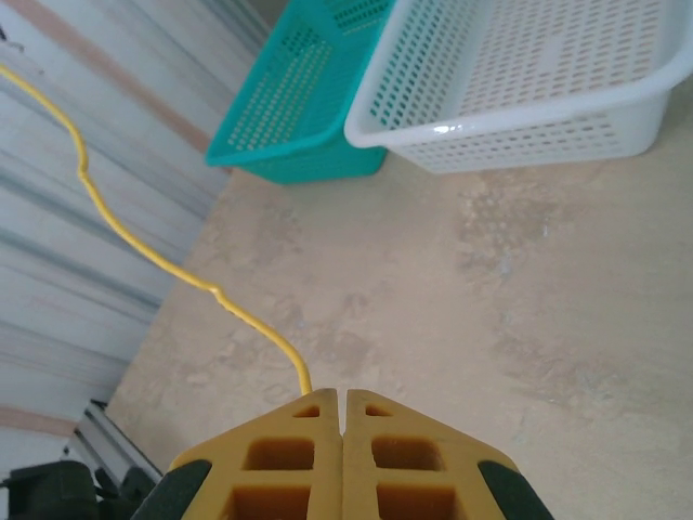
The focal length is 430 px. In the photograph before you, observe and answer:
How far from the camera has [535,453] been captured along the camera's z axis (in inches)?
10.84

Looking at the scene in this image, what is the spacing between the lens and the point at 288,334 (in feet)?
1.550

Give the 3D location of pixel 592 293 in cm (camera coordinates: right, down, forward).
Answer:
(17.6, 2.5, 29.9)

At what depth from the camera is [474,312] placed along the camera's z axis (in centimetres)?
34.8

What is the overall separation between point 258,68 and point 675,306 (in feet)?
1.910

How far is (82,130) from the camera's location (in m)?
0.651

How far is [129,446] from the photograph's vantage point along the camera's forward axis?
0.554 m

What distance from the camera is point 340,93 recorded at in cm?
64.1

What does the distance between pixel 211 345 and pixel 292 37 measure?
1.576 ft

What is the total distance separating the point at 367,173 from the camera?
50.7 centimetres

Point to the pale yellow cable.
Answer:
(153, 255)

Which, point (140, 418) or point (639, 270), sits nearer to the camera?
point (639, 270)

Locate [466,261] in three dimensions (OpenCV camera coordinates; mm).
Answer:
(108, 4, 376)

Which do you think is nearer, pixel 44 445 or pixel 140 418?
pixel 140 418

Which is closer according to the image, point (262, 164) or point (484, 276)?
point (484, 276)

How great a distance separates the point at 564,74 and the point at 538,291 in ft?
0.716

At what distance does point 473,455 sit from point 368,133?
1.134 ft

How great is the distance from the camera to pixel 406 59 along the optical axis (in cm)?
44.4
